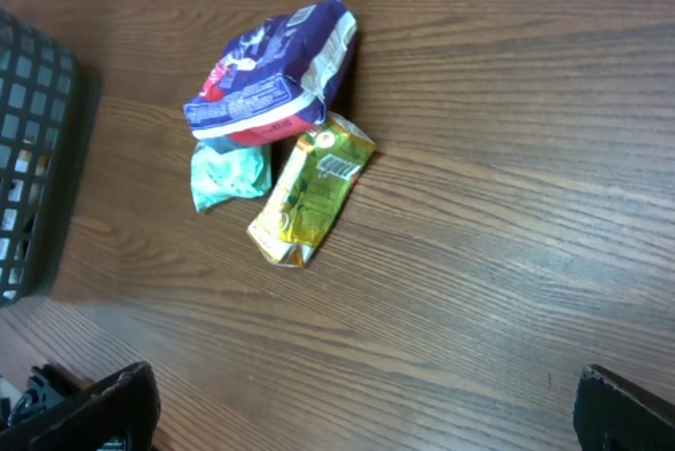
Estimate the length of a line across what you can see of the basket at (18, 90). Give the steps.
Actual size ≈ 34.4 cm
Opposite edges: (19, 22), (19, 297)
Apparent size = 297 − 22 = 275 px
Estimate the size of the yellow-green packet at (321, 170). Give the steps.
Actual size ≈ 13.4 cm
Opposite edges: (270, 260), (349, 122)
Apparent size = √((349 − 270)² + (260 − 122)²) = 159 px
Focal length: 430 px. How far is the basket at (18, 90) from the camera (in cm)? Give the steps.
Distance = focal length × actual size / apparent size = 430 × 34.4 / 275 = 53.8 cm
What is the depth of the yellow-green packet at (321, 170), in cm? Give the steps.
Distance = focal length × actual size / apparent size = 430 × 13.4 / 159 = 36.2 cm
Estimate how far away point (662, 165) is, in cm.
28.9
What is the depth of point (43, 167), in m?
0.556
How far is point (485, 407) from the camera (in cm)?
32.2
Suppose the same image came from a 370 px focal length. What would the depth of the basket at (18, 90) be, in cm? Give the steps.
Distance = focal length × actual size / apparent size = 370 × 34.4 / 275 = 46.3 cm
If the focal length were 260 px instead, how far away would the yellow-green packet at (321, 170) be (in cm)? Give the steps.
Distance = focal length × actual size / apparent size = 260 × 13.4 / 159 = 21.9 cm
